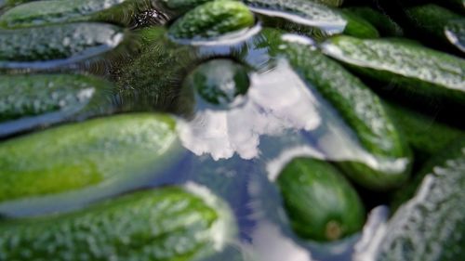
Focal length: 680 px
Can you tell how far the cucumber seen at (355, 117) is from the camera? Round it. Looks like 34 centimetres.
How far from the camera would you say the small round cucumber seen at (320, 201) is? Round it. It's roughly 31 centimetres from the lens.
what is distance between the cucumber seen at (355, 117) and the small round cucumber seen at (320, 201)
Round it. The distance is about 6 centimetres.
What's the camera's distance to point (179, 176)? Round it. Somewhere near 35 centimetres.
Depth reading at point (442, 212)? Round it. About 30 centimetres.
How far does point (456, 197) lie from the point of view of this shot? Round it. Roughly 31 centimetres.
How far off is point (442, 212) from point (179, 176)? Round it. roughly 13 centimetres
